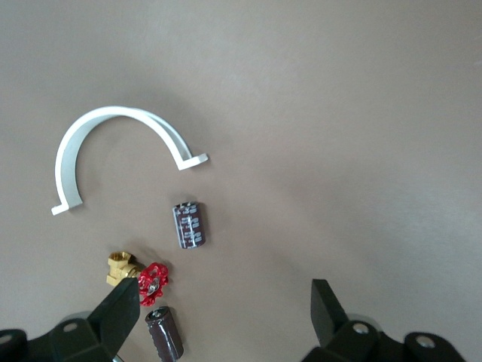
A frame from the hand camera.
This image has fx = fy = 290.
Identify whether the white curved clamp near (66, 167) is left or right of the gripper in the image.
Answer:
left
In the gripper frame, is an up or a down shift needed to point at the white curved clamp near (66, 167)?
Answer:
up
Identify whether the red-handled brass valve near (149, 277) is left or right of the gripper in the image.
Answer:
left
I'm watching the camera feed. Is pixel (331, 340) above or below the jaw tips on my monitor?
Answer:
below
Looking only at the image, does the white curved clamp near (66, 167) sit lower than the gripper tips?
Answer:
no
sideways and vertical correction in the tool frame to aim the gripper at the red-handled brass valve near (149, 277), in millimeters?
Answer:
94 left, then 55 down
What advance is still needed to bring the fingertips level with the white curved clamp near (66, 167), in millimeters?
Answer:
182
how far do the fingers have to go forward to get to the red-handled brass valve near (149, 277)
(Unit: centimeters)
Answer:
15.4
